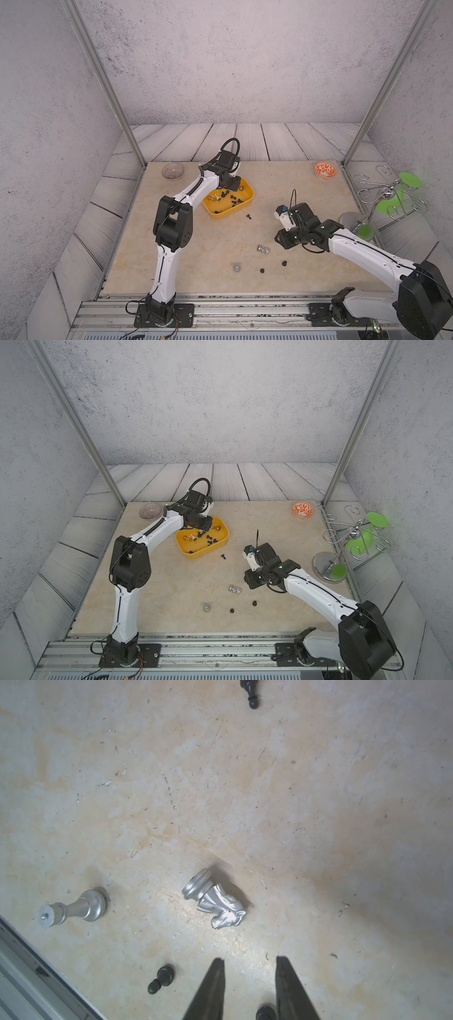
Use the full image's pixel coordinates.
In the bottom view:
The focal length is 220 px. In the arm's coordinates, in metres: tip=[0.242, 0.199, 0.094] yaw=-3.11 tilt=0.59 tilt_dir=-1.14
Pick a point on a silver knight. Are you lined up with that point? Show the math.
Silver knight: at (214, 902)
Going straight down, the gripper lands at: (278, 909)
Gap right in the picture ≈ -0.048 m
Gap up in the picture ≈ 0.007 m
Picture right, in the arm's axes = (cos(yaw), sin(yaw)) = (cos(-3.11), sin(-3.11)) = (-1.000, -0.032)
Picture up, in the arm's axes = (-sin(yaw), cos(yaw)) = (0.032, -1.000)
Move = gap right * picture right + gap up * picture up = -0.048 * (-1.000, -0.032) + 0.007 * (0.032, -1.000) = (0.048, -0.005) m
Goal = tip + move = (0.242, 0.199) + (0.048, -0.005) = (0.290, 0.194) m
Distance to move = sqrt(0.048^2 + (-0.005)^2) = 0.048 m
Lined up (within 0.02 m)? 0.048 >= 0.02, so no
